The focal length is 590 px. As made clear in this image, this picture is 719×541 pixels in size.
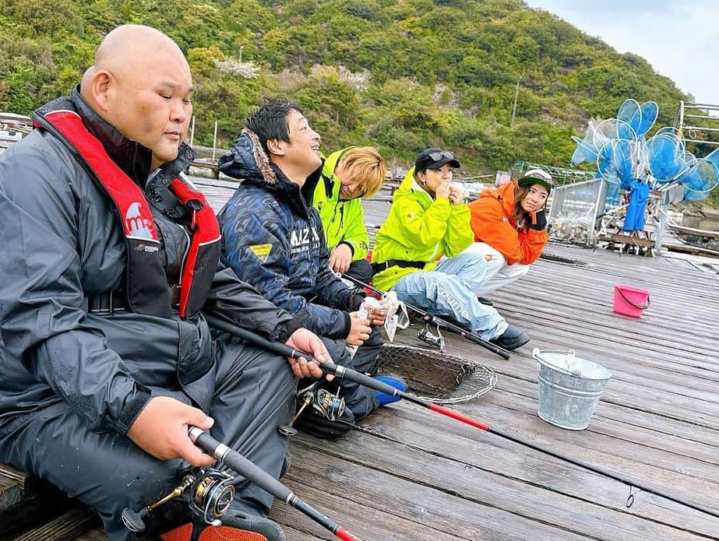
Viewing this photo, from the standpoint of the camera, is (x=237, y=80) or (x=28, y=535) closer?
(x=28, y=535)

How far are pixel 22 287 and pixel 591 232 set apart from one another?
11.9 m

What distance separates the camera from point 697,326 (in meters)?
5.63

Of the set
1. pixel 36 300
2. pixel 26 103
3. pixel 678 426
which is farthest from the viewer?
pixel 26 103

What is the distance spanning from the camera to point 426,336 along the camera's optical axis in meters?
3.91

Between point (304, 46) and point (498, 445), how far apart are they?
67.9 metres

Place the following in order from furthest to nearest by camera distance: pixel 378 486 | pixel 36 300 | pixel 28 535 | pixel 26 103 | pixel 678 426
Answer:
pixel 26 103 → pixel 678 426 → pixel 378 486 → pixel 28 535 → pixel 36 300

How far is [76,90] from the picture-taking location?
1624 mm

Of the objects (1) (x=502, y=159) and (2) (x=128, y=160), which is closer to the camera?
(2) (x=128, y=160)

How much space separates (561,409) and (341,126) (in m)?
42.0

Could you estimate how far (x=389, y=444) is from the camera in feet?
8.14

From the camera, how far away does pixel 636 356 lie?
14.4 feet

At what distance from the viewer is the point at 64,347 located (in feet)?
4.36

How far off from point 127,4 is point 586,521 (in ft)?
203

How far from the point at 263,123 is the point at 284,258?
61 centimetres

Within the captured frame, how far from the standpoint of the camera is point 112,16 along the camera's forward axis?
161 ft

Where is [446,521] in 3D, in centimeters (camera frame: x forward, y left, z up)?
(197, -29, -84)

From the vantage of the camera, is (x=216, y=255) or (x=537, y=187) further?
(x=537, y=187)

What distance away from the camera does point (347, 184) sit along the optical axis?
3.86 meters

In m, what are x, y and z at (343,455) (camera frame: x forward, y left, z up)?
(2.32, 0.06, -0.73)

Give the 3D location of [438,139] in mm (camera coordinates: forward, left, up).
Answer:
(45397, -6104, 10076)

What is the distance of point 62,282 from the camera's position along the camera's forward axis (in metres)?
1.38

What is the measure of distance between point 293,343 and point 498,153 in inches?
1817
